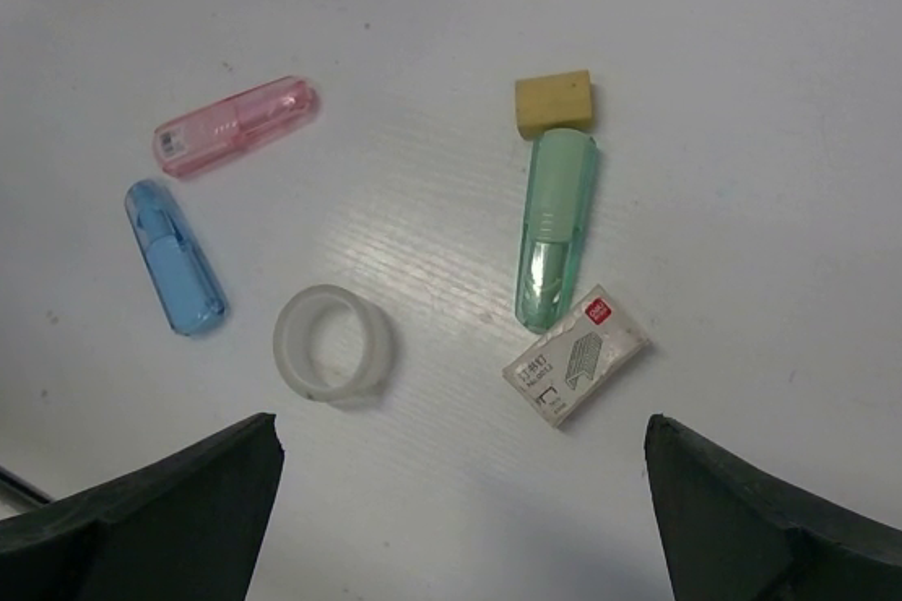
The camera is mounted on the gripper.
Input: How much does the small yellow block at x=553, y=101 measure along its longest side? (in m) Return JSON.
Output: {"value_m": 0.032}
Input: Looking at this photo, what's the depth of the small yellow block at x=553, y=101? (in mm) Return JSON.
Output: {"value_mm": 269}
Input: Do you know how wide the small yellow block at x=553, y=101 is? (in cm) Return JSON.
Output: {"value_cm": 2.2}
